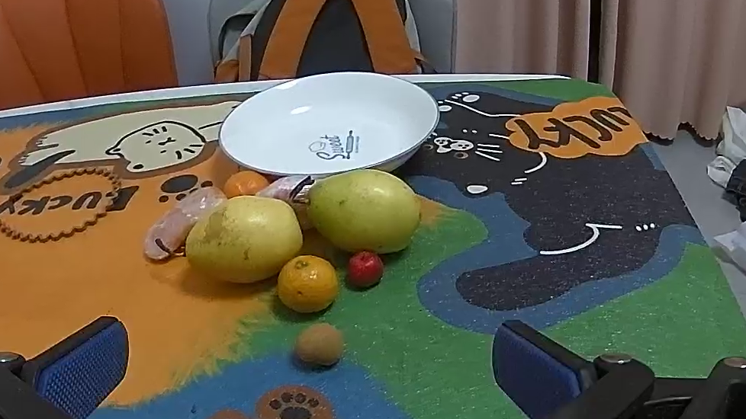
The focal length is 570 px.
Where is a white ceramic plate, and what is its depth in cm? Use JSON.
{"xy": [330, 135], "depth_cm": 56.6}
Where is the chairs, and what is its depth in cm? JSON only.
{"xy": [71, 34], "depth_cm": 121.4}
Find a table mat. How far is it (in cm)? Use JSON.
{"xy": [559, 316], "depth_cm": 33.8}
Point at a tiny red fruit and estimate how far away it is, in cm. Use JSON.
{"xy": [366, 268], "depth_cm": 38.2}
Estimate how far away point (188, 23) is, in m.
1.30
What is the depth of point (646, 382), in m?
0.08
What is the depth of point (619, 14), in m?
1.53
